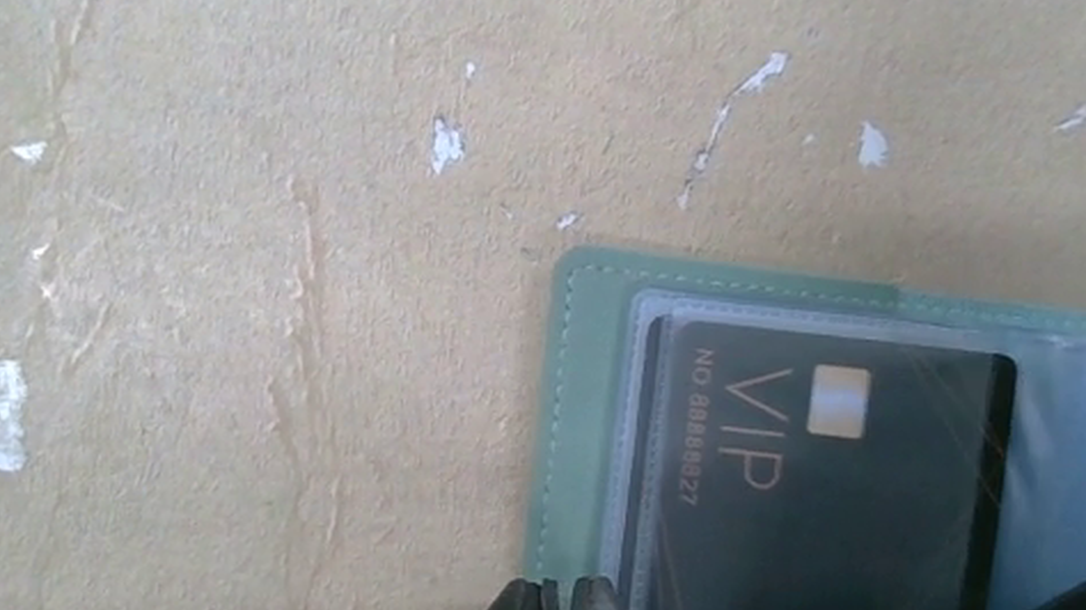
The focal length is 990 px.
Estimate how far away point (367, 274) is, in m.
0.159
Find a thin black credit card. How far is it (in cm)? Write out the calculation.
Position in the image: (819, 471)
Opposite edges: (630, 496), (994, 538)
Size in pixels = sqrt((994 - 630)**2 + (538 - 496)**2) = 366 px
True size ~ 6.1 cm
Depth = focal length * true size / size in pixels = 990 * 6.1 / 366 = 16.5 cm
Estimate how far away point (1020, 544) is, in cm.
16.4
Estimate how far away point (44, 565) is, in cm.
15.8
